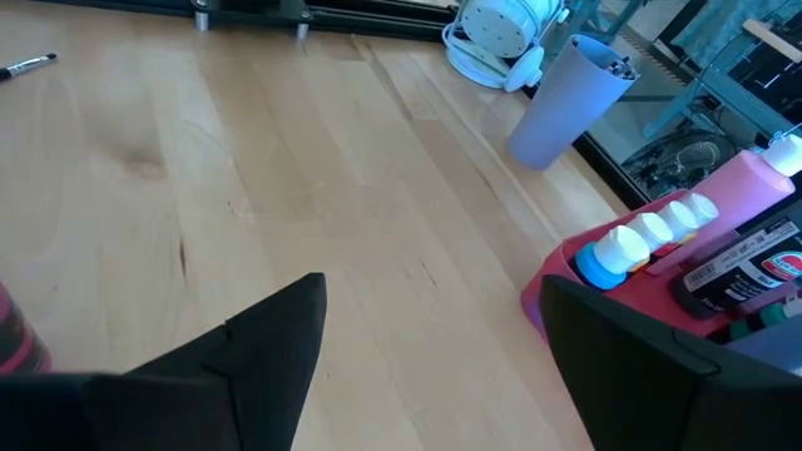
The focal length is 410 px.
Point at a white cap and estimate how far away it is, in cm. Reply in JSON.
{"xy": [622, 248], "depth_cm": 26.2}
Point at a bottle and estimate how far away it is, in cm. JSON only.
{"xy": [749, 183], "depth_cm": 33.6}
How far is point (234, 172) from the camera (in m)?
0.314
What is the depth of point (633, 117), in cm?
304.6
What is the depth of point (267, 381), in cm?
7.1
